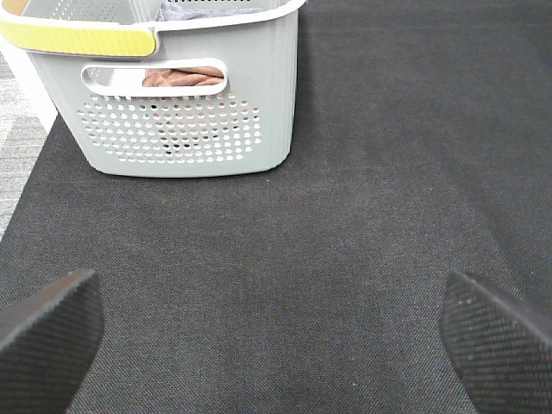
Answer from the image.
1. From the camera, how far is the surface at (360, 154)?
A. 21.5 centimetres
B. 10.2 centimetres
C. 45.0 centimetres
D. 4.9 centimetres
C
2. What depth would a depth sensor at the camera report for the surface at (429, 219)?
A. 61.2 centimetres
B. 39.6 centimetres
B
3. what is distance of the surface at (248, 313) to the camera
A. 22.6 centimetres
B. 34.5 centimetres
C. 80.3 centimetres
D. 52.6 centimetres
B
